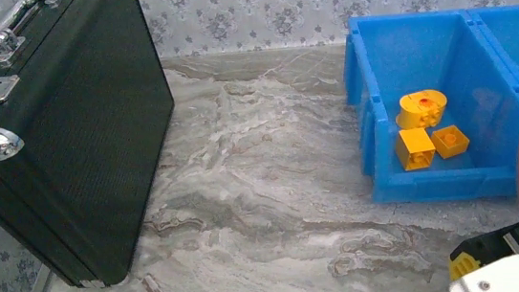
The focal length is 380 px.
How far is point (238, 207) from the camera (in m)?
0.45
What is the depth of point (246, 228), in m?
0.43
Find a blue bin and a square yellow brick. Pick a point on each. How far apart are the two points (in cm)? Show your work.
Blue bin: at (400, 56), depth ~ 51.1 cm
Square yellow brick: at (414, 148), depth ~ 43.9 cm
Gap in the image plane ~ 13.6 cm
Depth gap = 51.1 - 43.9 = 7.2 cm
Total distance = sqrt(gap in the image plane**2 + depth gap**2) = sqrt(13.6**2 + 7.2**2) = 15.4 cm
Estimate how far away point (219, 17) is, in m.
0.65
